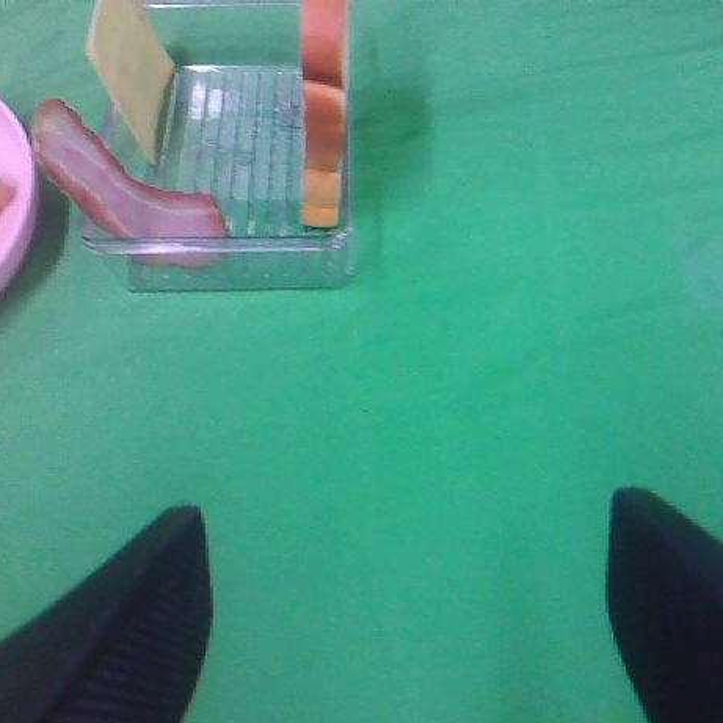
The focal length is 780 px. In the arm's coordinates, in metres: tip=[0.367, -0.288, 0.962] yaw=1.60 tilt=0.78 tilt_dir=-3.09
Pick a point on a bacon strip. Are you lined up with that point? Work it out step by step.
Bacon strip: at (115, 188)
Where the gripper would land if it went straight down: (395, 645)
Offset right in the picture ~ -0.140 m
Offset up in the picture ~ 0.216 m
Picture right, in the arm's axes = (cos(yaw), sin(yaw)) = (cos(1.60), sin(1.60)) = (-0.029, 1.000)
Picture up, in the arm's axes = (-sin(yaw), cos(yaw)) = (-1.000, -0.029)
Move = offset right * picture right + offset up * picture up = -0.140 * (-0.029, 1.000) + 0.216 * (-1.000, -0.029) = (-0.212, -0.146) m
Target = tip + move = (0.367, -0.288) + (-0.212, -0.146) = (0.155, -0.434) m
Length of the move = sqrt((-0.212)**2 + (-0.146)**2) = 0.257 m
Lined up (within 0.02 m)? 0.257 >= 0.02, so no
